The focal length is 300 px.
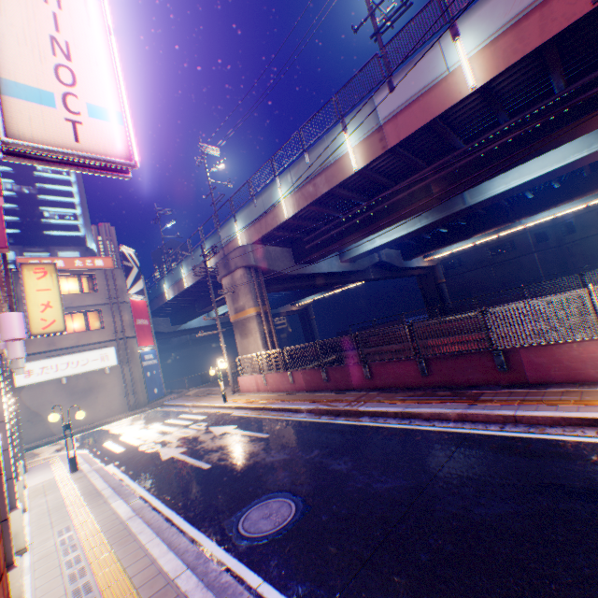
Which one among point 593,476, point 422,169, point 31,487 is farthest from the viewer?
point 422,169

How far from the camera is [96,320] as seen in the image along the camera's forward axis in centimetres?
2397

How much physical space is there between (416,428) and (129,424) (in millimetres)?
18015

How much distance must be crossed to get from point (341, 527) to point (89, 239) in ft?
192

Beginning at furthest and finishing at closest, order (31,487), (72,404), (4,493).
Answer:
(72,404) → (31,487) → (4,493)

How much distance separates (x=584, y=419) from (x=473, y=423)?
6.54 feet

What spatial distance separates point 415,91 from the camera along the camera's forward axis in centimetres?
1145

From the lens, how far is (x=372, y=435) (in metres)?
7.80

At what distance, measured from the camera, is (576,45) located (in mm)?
9398

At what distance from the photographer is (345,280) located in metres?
28.2

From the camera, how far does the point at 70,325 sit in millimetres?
22797

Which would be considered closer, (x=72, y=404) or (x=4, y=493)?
(x=4, y=493)

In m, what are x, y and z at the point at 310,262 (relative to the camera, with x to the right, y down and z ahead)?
(0.90, -2.85, 23.09)

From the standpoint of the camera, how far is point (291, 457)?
303 inches

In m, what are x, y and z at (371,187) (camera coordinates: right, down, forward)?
(3.93, -6.06, 16.23)

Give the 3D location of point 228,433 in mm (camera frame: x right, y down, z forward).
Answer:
(-2676, 5087, 11344)

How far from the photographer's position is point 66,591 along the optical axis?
4.38 m

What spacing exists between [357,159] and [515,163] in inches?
279

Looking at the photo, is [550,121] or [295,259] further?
[295,259]

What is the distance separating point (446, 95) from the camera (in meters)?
10.7

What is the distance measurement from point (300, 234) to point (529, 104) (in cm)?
1304

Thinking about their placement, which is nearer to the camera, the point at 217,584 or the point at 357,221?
the point at 217,584

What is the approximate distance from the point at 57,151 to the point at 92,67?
59.3 inches
